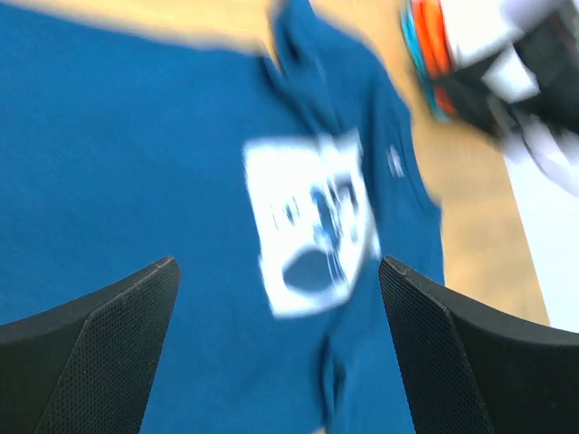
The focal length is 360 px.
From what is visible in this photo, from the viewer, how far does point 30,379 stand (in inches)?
2.61

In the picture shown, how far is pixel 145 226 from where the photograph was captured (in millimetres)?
304

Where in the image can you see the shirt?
(137, 181)

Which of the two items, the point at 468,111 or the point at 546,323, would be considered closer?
the point at 468,111

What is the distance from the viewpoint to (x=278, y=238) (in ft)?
1.213

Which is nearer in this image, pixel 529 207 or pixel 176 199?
pixel 176 199

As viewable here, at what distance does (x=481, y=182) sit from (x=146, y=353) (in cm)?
61.9

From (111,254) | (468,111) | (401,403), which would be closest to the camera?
(111,254)

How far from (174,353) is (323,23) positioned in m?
0.438

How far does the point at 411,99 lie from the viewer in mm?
547

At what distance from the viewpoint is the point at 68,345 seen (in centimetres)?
7.7

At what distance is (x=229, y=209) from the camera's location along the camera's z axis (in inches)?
13.71

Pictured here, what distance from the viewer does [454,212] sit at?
0.540 meters

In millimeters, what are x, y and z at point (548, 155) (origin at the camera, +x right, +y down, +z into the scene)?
(224, -57, 305)

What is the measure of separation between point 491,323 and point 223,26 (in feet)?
1.366

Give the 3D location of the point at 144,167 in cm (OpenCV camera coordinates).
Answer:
(-13.2, -4.8, 31.5)

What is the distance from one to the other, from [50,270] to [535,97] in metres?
0.401

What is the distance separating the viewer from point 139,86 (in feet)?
1.080
